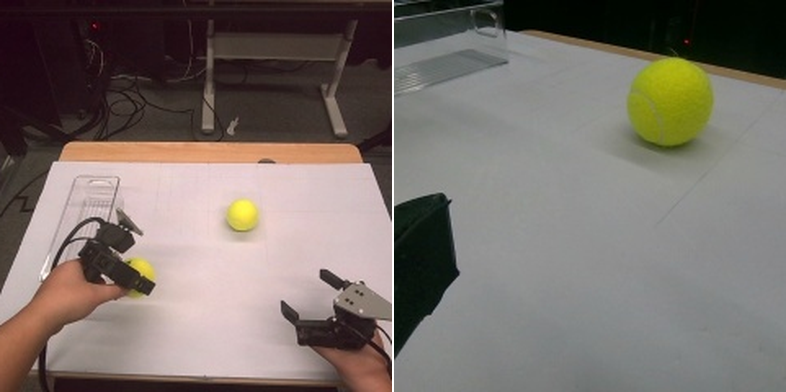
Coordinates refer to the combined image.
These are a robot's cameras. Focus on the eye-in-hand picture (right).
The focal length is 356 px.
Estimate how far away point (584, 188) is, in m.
0.24
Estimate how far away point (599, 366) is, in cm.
14.4
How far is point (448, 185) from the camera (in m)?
0.25
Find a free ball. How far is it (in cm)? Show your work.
Position in the image: (670, 101)
Endpoints: (670, 58), (670, 146)
Size in the image = 146 - 58 = 88 px
Real size ≈ 6.3 cm
Distance = focal length · real size / size in the image = 356 · 6.3 / 88 = 25.5 cm
